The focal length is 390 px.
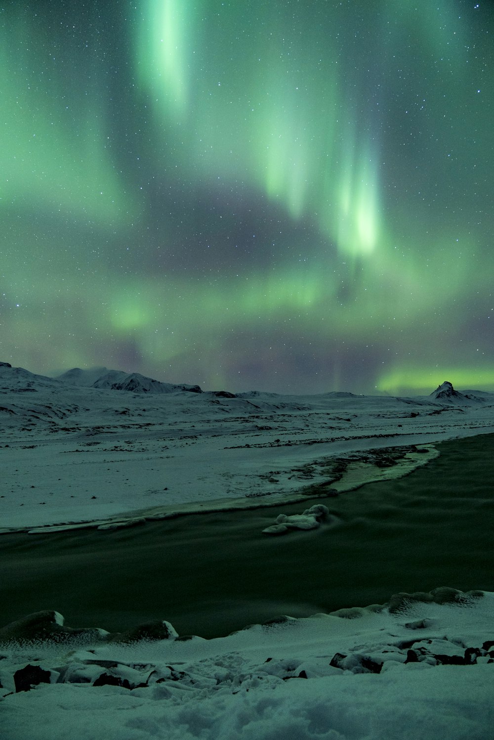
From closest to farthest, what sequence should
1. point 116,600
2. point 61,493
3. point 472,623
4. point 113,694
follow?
point 113,694
point 472,623
point 116,600
point 61,493

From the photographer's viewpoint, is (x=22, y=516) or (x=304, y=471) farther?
(x=304, y=471)

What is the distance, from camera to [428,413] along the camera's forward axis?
172 feet

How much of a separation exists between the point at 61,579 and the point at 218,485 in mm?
4636

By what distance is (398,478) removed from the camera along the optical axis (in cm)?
845

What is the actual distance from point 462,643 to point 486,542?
2.73 metres

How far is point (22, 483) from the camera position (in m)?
8.66

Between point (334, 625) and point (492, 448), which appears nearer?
point (334, 625)

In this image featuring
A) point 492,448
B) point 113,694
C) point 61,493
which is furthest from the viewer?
point 492,448

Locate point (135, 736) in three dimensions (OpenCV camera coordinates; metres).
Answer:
(-0.42, 1.37, 1.44)

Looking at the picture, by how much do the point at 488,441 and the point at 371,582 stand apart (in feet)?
47.0

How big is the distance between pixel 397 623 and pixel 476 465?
840cm

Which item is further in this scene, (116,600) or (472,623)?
(116,600)

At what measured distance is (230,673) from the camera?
2.04 meters

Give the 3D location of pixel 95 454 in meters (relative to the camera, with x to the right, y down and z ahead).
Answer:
(-5.63, 3.13, 14.31)

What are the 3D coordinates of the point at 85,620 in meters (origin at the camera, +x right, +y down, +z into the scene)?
(-1.25, 1.94, 2.99)

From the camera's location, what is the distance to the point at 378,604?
307 cm

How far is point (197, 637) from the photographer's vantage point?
2.61 m

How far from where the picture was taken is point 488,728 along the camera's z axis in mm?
1285

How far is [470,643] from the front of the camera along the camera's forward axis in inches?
89.1

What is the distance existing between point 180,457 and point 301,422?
25.5 meters

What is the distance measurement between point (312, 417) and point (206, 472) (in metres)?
37.2

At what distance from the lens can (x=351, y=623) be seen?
2.76 m
